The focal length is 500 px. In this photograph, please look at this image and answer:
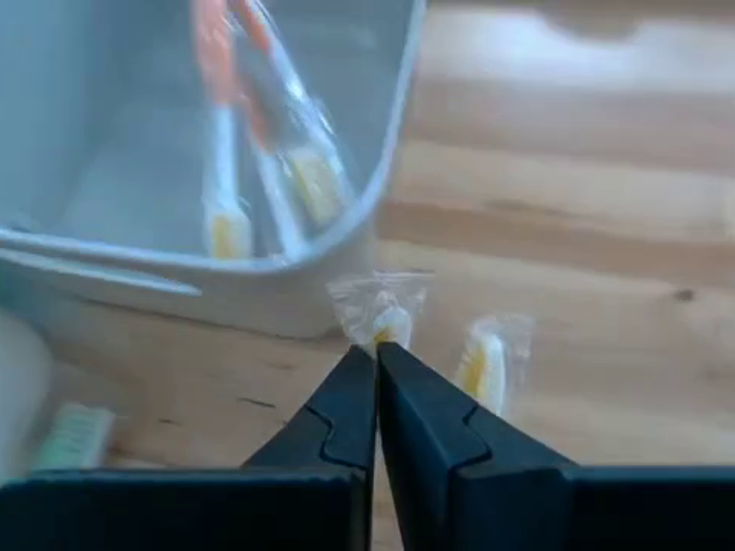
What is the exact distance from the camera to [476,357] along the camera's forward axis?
0.158 meters

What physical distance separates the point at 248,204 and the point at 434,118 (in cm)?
8.1

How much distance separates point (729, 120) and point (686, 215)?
0.142ft

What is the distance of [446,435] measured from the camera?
65 millimetres

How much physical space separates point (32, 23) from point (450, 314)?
17.2cm

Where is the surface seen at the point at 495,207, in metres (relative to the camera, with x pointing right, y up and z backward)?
(0.045, 0.024, -0.178)

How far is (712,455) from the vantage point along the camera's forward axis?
14.4cm

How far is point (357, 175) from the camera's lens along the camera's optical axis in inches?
7.22

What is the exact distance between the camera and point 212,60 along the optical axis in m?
0.164

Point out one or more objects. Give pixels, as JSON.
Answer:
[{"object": "clear bin", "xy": [141, 169]}]

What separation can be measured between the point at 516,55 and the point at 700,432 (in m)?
0.149

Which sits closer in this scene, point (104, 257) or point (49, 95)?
point (104, 257)

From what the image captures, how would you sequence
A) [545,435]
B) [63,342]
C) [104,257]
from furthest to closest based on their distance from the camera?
[63,342] > [545,435] > [104,257]

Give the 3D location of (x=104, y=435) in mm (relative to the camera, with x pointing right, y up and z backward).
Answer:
(-85, -52, -154)

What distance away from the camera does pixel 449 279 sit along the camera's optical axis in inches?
6.64

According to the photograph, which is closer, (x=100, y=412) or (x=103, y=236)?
(x=100, y=412)

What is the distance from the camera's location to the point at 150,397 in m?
0.160

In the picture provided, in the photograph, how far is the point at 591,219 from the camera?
0.173 meters
